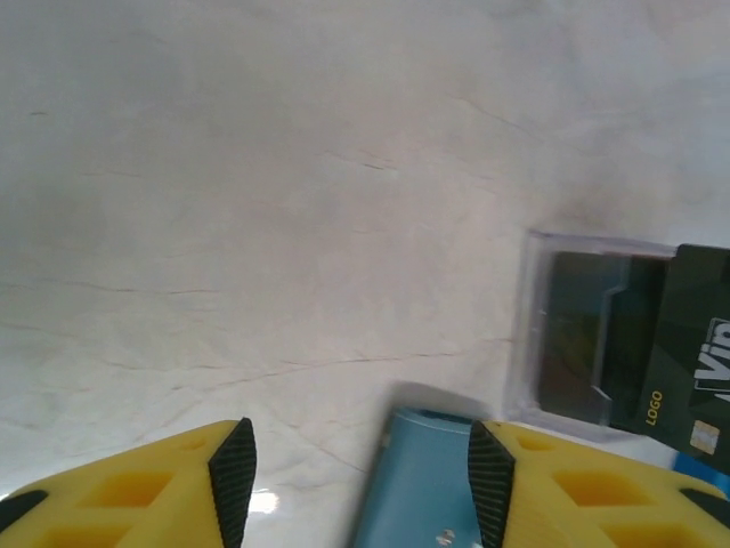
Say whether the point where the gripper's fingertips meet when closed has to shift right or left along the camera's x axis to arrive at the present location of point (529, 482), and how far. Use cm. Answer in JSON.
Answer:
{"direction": "right", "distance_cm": 2.4}

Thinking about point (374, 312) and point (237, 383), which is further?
point (374, 312)

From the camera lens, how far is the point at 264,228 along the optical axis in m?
0.159

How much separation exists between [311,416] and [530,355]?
141 mm

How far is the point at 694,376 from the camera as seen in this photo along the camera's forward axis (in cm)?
19.9

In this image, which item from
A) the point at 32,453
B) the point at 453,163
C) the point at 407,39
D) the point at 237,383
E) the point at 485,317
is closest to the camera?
the point at 32,453

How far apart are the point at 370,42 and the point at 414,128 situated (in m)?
0.039

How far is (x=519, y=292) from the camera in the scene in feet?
0.807

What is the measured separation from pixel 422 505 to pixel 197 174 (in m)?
0.165

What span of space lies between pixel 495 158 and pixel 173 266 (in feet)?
0.531

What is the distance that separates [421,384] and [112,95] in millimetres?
165

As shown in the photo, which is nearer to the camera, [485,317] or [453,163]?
[453,163]

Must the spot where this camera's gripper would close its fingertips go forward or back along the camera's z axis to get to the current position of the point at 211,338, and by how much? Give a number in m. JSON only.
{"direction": "forward", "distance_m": 0.059}

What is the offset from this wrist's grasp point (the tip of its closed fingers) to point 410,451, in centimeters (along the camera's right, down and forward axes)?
(2.1, 3.9, 9.6)

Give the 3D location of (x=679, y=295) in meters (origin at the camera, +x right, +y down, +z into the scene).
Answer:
(0.149, 0.009, 0.206)

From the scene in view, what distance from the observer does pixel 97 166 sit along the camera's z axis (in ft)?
0.420

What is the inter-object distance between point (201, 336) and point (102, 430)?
0.131ft

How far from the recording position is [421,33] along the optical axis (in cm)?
19.1

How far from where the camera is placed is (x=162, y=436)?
0.145m

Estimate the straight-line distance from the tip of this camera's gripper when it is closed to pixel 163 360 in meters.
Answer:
0.081

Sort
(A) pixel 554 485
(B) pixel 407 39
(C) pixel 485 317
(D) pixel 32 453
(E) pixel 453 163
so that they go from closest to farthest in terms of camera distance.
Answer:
(A) pixel 554 485, (D) pixel 32 453, (B) pixel 407 39, (E) pixel 453 163, (C) pixel 485 317

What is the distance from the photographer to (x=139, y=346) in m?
0.139

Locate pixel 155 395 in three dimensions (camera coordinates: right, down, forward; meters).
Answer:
(-0.065, 0.039, 0.143)

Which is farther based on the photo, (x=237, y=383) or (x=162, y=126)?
(x=237, y=383)

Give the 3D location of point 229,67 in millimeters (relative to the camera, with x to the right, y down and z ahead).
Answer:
(-42, -68, 147)

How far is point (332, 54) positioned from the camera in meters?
0.168

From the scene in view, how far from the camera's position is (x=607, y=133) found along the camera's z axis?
28.3 cm
